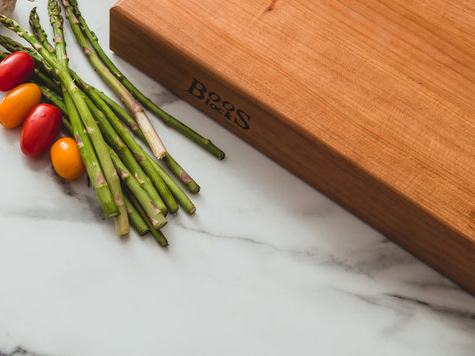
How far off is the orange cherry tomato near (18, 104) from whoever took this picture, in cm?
It's 69.4 cm away.

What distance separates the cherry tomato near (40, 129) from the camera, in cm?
68.5 cm or so.

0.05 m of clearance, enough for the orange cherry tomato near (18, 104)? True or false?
True.

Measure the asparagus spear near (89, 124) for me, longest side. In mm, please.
around 161 mm

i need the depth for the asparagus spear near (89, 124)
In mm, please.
I'd estimate 685 mm.

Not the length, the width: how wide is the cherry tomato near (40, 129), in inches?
Something like 1.0 in.

